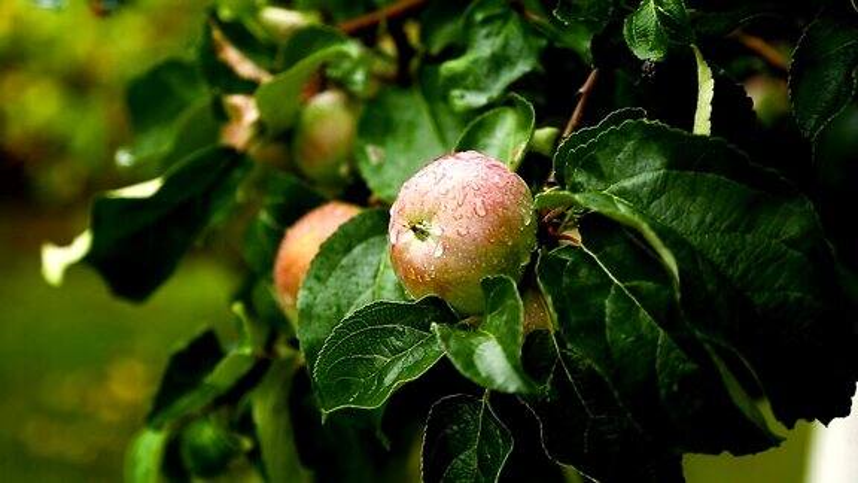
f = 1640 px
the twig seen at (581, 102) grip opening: 4 millimetres
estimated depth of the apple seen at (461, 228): 629 millimetres
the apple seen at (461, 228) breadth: 61 millimetres
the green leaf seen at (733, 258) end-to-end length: 126 millimetres
